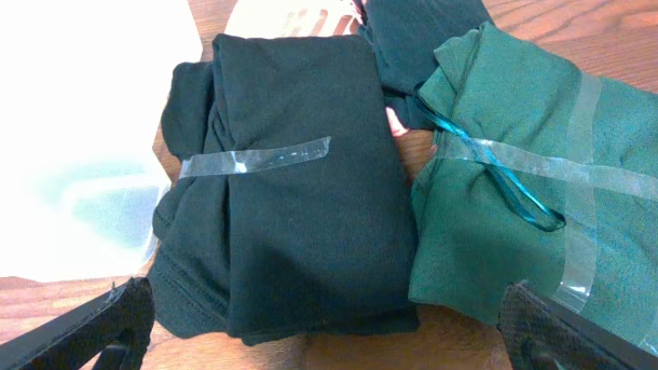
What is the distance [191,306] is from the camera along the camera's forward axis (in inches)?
6.86

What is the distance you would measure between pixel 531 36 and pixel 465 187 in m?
0.203

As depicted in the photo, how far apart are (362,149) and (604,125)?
5.07 inches

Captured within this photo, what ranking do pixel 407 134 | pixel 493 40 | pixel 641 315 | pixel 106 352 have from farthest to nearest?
pixel 407 134 > pixel 493 40 > pixel 641 315 > pixel 106 352

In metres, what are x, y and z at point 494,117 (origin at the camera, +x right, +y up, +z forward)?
(0.089, 0.037, 0.187)

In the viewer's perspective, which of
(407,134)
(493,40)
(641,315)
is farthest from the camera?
(407,134)

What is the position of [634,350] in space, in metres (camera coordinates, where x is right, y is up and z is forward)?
(0.054, -0.029, 0.062)

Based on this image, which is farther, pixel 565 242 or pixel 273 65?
pixel 273 65

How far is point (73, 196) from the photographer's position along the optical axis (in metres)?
0.240

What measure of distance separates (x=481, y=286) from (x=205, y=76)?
19.6 centimetres

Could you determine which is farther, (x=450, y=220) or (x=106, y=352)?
(x=450, y=220)

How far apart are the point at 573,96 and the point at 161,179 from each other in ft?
0.863

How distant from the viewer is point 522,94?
0.621 ft

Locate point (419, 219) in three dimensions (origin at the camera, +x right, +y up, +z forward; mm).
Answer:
(47, -18, 184)

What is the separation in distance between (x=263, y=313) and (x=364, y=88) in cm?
13.3

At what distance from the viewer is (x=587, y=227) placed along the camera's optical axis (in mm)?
160

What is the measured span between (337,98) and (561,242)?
0.433 ft

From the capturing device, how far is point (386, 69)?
8.87 inches

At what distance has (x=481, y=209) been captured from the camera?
16.4 centimetres

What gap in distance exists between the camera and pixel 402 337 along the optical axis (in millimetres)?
180

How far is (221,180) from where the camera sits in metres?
0.193

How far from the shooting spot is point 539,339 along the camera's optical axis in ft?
0.262
